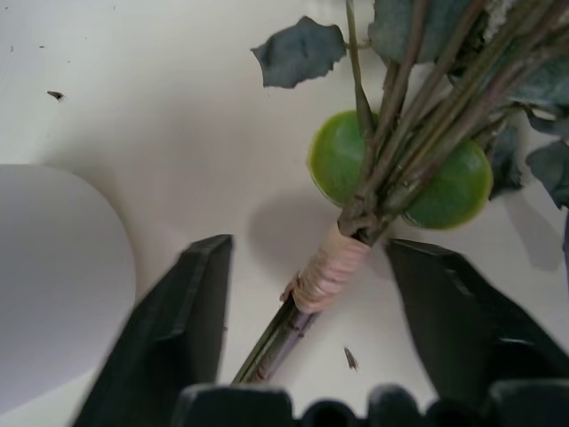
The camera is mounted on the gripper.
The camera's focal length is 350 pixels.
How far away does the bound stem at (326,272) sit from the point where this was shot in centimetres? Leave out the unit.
9.6
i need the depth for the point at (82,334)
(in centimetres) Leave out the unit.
11.3
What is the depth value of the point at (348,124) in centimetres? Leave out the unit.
10.0
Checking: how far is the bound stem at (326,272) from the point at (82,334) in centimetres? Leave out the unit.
8.3
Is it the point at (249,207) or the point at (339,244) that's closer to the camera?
point at (339,244)
